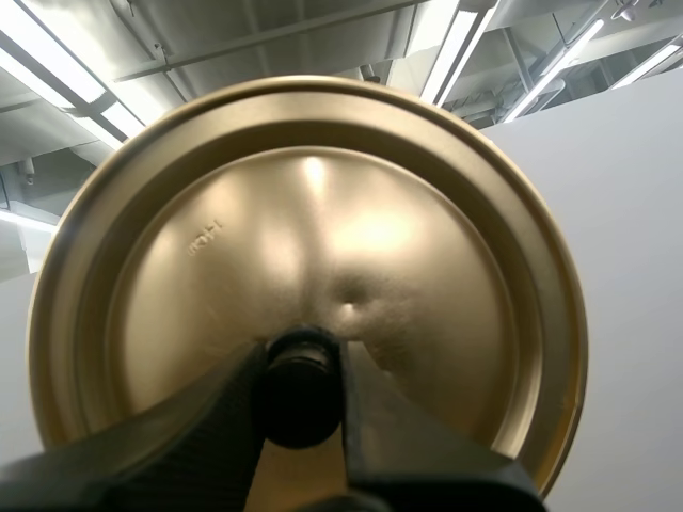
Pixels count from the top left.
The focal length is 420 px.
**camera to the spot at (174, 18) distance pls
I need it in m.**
1.268 m

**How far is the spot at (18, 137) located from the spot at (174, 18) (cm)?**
80.1 cm

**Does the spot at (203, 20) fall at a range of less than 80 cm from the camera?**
no

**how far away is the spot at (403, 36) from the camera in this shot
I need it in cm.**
153.7 cm

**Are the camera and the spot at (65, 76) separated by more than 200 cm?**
no

